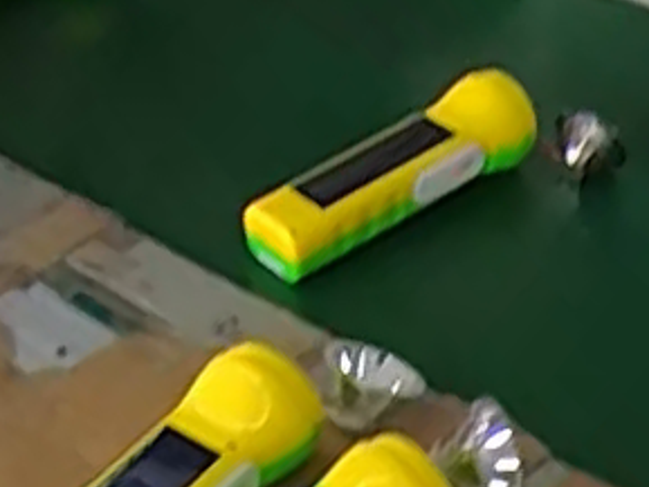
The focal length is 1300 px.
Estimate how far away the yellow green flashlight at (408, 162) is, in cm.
67.4
